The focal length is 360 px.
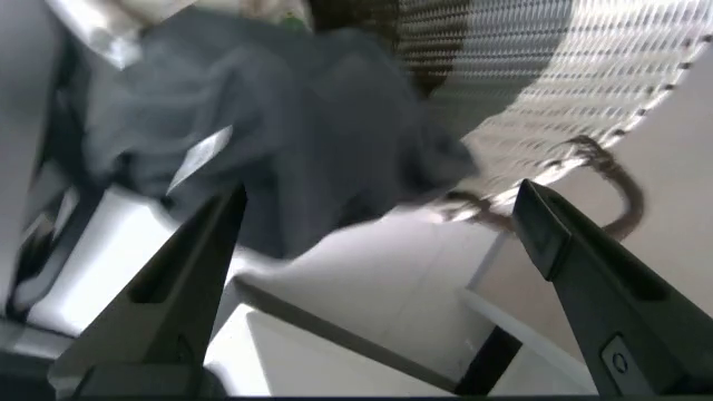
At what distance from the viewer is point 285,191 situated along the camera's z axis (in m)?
0.158

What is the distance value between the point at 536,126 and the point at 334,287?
53.8cm

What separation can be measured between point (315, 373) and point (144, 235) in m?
0.353

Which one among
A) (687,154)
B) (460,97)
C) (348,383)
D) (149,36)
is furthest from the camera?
(687,154)

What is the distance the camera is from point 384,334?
2.876 ft

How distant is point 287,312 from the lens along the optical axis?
2.365 feet

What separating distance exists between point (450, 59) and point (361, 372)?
58.4 cm

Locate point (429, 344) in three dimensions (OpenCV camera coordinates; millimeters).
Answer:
(202, 384, 961)

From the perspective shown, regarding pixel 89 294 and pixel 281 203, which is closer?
pixel 281 203

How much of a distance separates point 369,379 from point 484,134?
0.541 meters

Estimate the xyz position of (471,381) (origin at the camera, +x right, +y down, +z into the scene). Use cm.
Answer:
(33.2, 50.8, 101.0)

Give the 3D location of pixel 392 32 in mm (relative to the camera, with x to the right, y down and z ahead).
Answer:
(64, -276, 594)

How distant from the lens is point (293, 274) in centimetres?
71.8

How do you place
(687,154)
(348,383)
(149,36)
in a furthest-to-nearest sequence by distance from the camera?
(687,154) → (348,383) → (149,36)

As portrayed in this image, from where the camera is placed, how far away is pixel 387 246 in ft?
2.635

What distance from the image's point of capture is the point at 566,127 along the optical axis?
33.0 cm

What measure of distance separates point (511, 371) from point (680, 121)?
703mm

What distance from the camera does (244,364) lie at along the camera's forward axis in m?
0.517

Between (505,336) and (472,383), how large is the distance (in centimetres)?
16.4

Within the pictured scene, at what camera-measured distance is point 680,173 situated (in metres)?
0.735

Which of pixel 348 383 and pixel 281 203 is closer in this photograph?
pixel 281 203

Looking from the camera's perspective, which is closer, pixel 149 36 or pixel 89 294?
pixel 149 36

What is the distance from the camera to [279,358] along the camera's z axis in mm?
549
